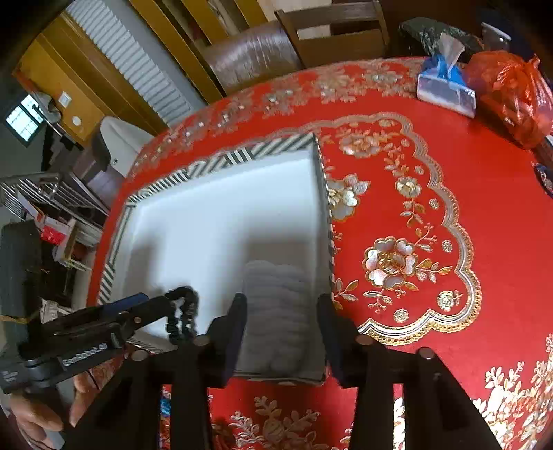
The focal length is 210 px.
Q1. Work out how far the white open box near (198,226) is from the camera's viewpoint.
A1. ~25.3 centimetres

